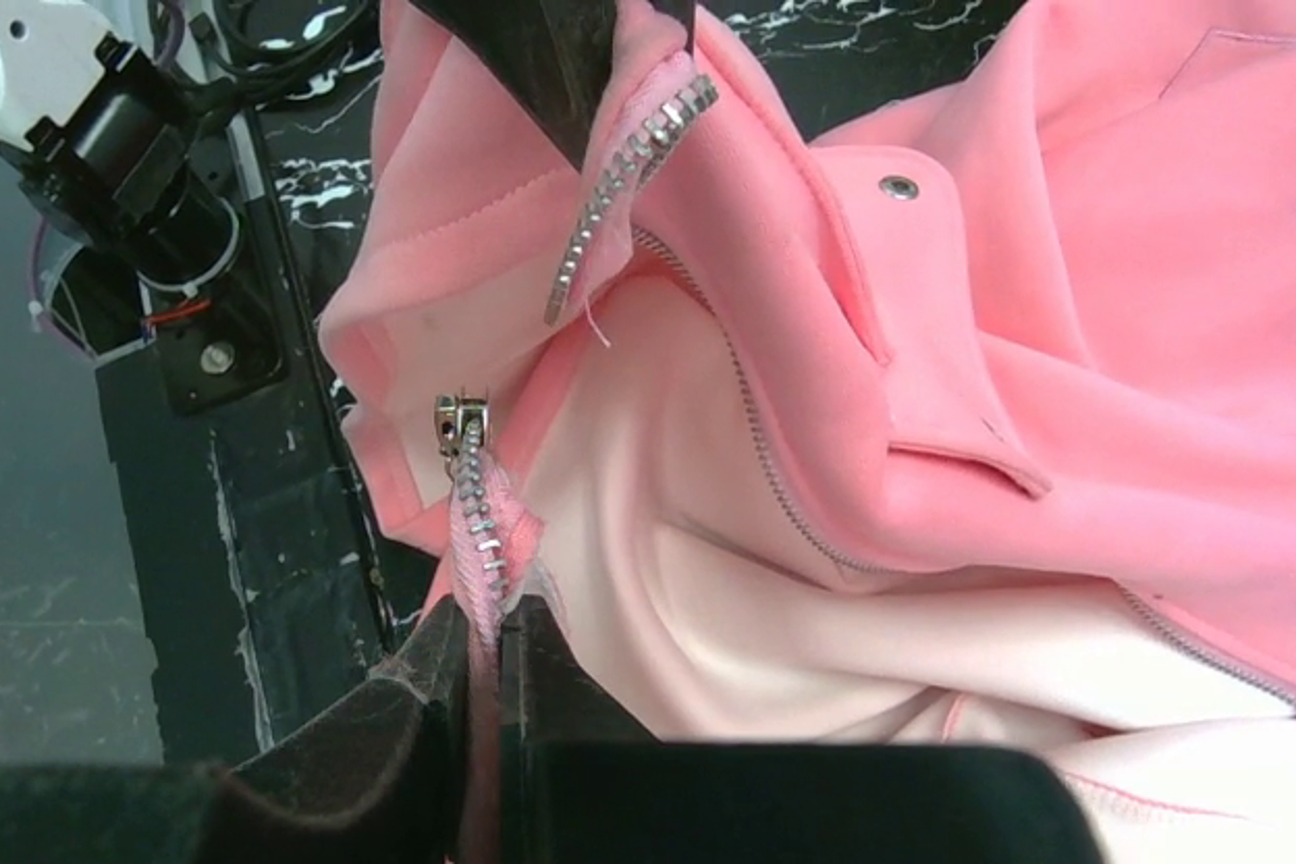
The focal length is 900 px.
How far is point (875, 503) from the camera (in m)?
0.226
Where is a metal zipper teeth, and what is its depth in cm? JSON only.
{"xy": [659, 133], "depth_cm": 11.3}
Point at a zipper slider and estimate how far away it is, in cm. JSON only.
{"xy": [464, 414], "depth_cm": 14.5}
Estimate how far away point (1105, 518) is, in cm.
25.6
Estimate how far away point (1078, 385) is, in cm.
32.3
